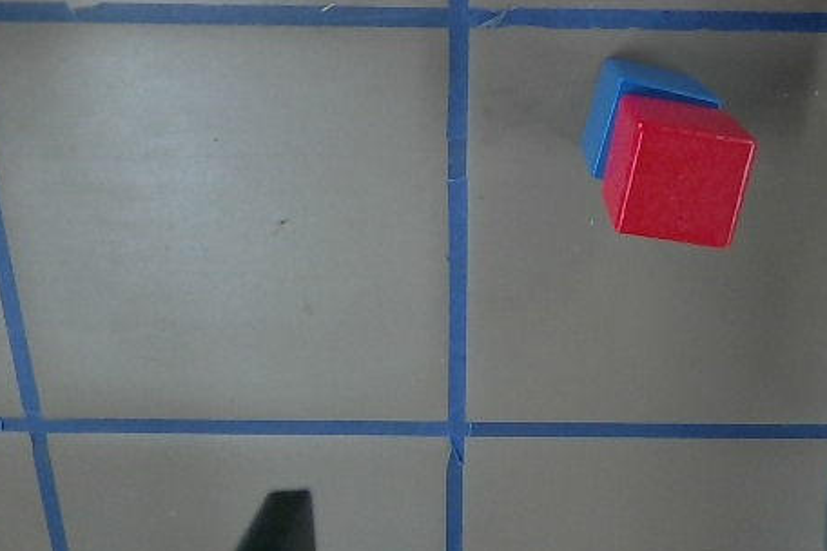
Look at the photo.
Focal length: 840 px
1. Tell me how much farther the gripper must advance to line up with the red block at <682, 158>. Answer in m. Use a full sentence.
To be level with the red block at <682, 158>, the gripper must still advance 0.187m.
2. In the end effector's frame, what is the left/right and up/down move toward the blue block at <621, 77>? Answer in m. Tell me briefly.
Move 0.041m to the right and 0.088m up.
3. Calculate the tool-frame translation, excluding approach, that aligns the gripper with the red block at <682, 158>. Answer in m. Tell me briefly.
It's 0.060m to the right and 0.054m up.
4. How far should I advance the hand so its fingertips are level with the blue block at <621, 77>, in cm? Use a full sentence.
Counting only the direction the gripper points, the blue block at <621, 77> is ahead of the jaw tips by 23.1cm.
